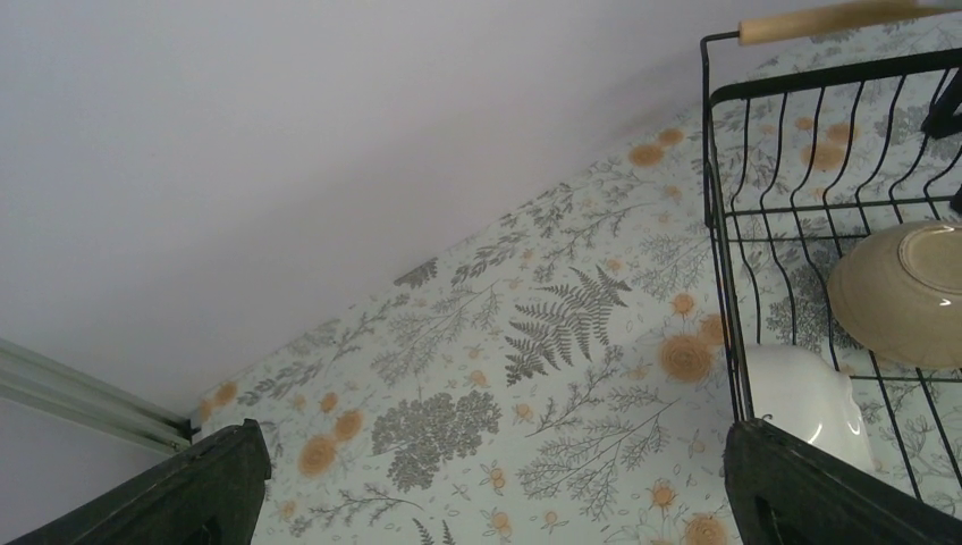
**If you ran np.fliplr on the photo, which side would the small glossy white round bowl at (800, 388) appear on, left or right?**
left

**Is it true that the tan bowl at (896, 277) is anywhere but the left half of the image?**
yes

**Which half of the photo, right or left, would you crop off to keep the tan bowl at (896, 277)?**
left

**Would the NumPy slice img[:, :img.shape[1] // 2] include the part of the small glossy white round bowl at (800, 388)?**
no

